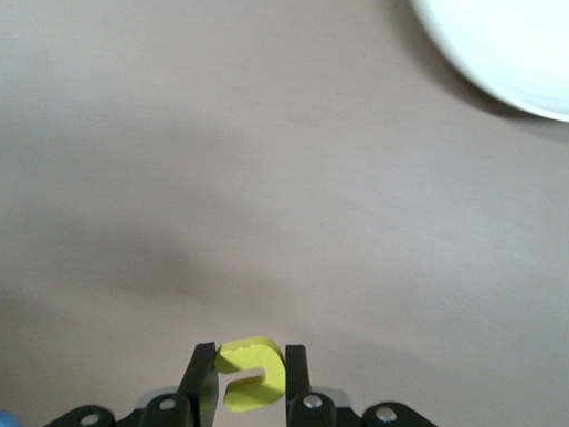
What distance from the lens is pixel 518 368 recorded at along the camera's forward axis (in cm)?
25.2

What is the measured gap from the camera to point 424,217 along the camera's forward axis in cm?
24.4

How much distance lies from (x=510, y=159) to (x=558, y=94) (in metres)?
0.04

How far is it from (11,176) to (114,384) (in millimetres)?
131

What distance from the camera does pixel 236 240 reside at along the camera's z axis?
0.24 metres

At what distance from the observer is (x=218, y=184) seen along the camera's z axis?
238 millimetres

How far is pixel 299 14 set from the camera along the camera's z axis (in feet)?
0.77

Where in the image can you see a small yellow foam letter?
[251,373]

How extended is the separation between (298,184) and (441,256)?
0.09 meters

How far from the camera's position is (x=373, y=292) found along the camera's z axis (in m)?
0.25

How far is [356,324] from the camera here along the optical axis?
24.7cm

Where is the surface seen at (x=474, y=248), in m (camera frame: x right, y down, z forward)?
(0.109, 0.020, 0.247)

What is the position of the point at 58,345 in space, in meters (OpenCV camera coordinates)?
(-0.129, 0.075, 0.241)

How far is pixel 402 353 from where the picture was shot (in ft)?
0.82

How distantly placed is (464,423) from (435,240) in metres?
0.11
